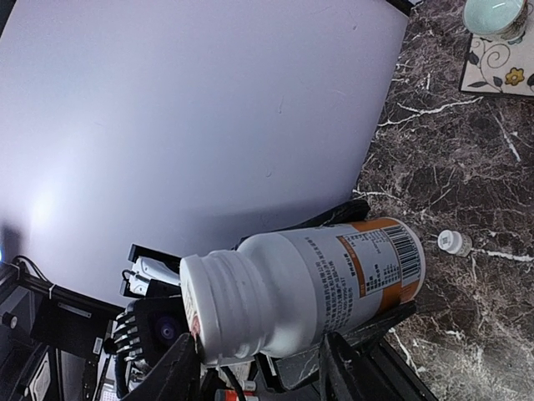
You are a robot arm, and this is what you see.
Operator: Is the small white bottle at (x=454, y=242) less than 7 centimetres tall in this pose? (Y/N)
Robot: Y
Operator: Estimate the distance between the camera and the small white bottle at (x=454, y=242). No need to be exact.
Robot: 29 centimetres
